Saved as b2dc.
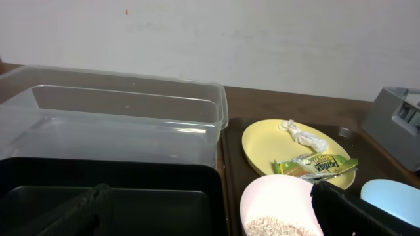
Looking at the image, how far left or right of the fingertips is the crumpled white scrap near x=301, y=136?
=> Right 17.1 centimetres.
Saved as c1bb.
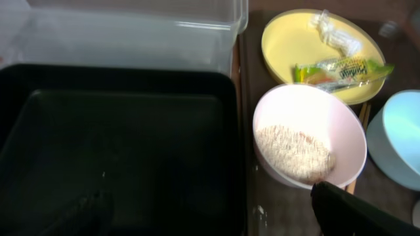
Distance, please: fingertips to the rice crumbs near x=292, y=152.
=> About 17.3 centimetres.
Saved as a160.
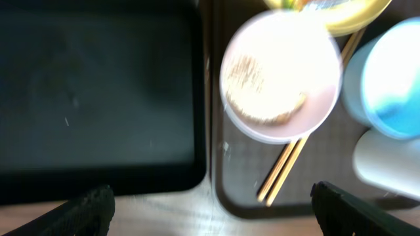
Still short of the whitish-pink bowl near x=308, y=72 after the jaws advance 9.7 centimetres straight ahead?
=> Yes.
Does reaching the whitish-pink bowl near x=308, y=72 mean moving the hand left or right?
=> Right.
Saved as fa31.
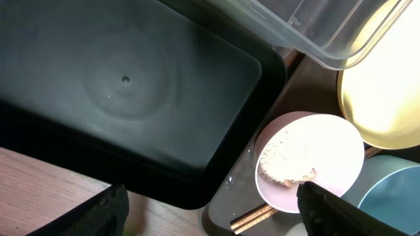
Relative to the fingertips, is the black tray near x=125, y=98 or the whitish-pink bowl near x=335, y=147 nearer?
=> The black tray.
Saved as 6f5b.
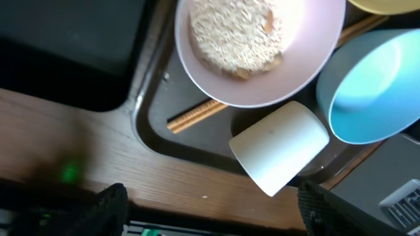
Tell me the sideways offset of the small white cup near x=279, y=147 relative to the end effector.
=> Right 6.6 centimetres.
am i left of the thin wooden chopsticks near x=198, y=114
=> No.
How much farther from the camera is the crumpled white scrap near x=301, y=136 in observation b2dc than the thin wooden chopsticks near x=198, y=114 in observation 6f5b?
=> 17.2 centimetres.
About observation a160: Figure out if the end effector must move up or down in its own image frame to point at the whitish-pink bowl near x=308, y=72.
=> Up.
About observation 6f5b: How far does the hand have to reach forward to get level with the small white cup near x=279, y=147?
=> About 10.1 centimetres.
